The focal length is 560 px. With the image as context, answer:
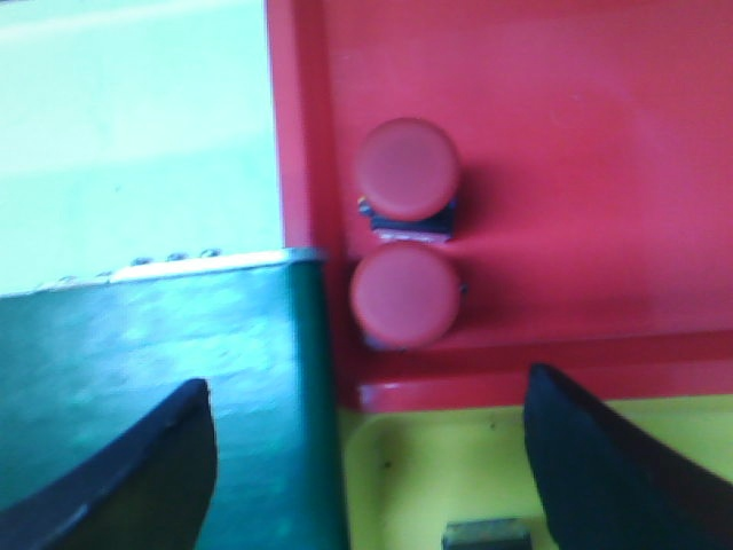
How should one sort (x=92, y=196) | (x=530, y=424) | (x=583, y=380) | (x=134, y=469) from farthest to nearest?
1. (x=92, y=196)
2. (x=583, y=380)
3. (x=530, y=424)
4. (x=134, y=469)

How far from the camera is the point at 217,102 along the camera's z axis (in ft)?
0.972

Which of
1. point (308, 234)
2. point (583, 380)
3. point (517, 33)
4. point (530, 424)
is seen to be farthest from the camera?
point (517, 33)

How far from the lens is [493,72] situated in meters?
0.277

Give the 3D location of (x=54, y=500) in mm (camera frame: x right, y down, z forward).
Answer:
(-40, 31, 73)

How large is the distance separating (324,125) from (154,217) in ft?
0.330

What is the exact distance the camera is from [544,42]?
0.903ft

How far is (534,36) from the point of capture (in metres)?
0.276

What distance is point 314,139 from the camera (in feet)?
0.861

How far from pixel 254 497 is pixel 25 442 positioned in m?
0.090

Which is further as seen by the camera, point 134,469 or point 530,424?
point 530,424

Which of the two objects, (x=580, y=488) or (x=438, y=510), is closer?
(x=580, y=488)

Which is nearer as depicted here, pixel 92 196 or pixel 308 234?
pixel 308 234

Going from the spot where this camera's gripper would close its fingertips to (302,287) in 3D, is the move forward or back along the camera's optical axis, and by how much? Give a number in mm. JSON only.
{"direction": "forward", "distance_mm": 91}

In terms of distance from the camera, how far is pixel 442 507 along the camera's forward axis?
0.848 ft

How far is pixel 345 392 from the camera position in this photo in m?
0.238

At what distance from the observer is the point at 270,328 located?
206 mm

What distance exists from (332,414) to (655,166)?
7.32 inches

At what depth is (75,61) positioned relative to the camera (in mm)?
313

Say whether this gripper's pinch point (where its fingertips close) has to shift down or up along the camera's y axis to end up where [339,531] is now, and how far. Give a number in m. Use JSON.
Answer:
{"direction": "down", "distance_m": 0.063}

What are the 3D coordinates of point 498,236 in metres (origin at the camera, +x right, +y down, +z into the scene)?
(0.064, -0.012, 0.268)

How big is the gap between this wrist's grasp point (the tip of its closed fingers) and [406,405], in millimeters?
123

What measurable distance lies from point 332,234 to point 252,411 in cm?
9.5

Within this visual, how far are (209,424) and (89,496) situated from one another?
0.035 meters

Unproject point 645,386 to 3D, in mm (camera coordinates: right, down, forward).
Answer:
(111, 49, 224)

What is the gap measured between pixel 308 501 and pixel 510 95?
7.97 inches

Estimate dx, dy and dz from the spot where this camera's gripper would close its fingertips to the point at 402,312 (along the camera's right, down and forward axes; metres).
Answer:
(0.010, -0.015, 0.077)
